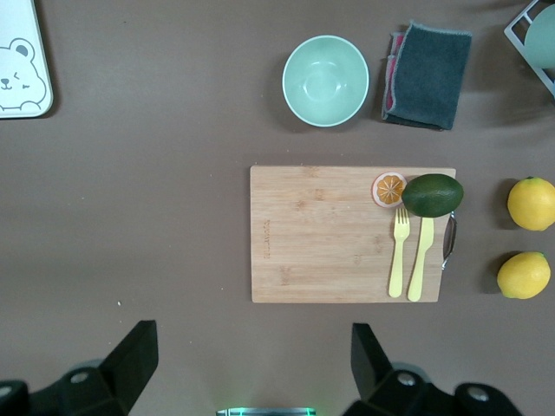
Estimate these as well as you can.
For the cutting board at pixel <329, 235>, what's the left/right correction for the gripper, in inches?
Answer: Right by 3.9 in
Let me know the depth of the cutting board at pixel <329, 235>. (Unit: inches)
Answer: Approximately 21.9 in
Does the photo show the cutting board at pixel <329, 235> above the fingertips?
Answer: Yes
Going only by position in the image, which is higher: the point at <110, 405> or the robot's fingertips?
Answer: The robot's fingertips
